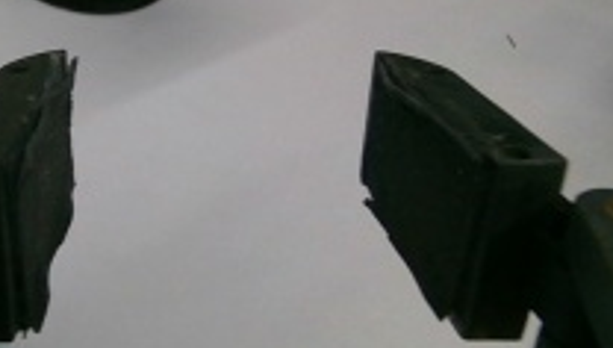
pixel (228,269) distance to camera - 21 cm
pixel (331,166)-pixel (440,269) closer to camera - pixel (440,269)
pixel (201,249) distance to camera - 21 cm
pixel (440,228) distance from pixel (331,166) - 17 cm
